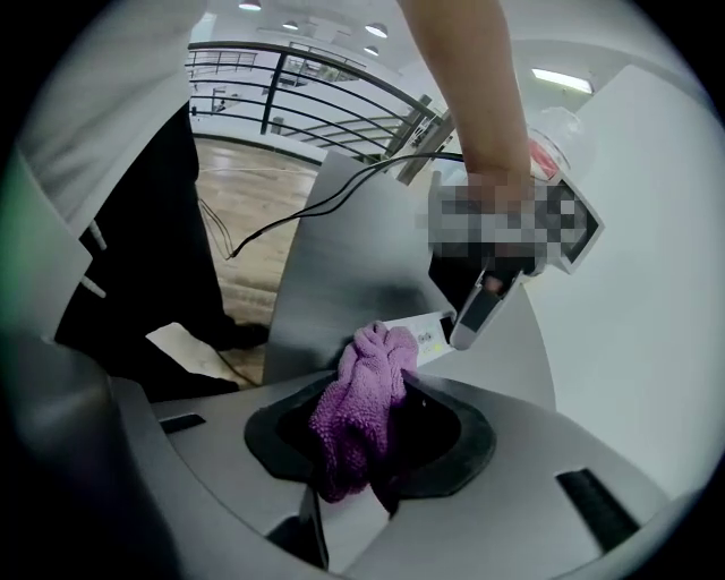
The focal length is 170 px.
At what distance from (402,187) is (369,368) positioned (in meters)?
0.42

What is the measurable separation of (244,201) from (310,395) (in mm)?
1408

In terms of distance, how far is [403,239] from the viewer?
0.875 feet

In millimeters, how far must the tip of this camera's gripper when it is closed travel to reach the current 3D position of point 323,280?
94

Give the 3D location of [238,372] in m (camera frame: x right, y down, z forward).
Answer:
(-0.581, 0.373, 0.597)

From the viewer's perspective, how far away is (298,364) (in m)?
0.12

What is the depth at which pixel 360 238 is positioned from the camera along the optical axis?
22.1cm

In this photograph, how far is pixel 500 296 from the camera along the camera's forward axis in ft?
0.41

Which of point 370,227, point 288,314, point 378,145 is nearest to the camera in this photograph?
point 288,314

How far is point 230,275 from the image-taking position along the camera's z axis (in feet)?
2.46

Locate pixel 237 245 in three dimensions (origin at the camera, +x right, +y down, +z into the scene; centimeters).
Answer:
(-77.3, -24.9, 83.1)

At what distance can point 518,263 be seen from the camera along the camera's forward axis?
0.11m

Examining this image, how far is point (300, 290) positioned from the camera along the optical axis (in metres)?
0.15

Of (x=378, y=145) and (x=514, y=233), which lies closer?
(x=514, y=233)

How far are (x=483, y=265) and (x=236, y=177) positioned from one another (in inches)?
66.92

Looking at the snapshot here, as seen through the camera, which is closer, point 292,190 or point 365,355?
point 365,355

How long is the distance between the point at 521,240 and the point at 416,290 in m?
0.14

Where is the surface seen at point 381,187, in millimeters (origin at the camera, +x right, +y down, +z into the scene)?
(24, -210, 325)

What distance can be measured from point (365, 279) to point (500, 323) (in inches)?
12.55

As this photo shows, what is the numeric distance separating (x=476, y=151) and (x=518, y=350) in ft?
1.35

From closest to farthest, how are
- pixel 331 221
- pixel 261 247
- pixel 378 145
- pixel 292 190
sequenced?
pixel 331 221 < pixel 261 247 < pixel 292 190 < pixel 378 145

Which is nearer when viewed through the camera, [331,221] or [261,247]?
[331,221]

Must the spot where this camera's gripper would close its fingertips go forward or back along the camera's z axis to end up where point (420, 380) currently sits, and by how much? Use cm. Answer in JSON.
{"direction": "back", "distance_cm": 2.3}

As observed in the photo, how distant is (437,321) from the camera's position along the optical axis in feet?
0.58

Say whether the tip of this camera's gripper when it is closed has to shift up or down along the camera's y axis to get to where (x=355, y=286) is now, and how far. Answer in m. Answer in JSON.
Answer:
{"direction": "up", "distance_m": 0.055}

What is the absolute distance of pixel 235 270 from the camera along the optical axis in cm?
77.4

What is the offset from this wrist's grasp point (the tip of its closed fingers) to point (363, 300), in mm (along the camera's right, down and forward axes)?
(0, -39, 71)
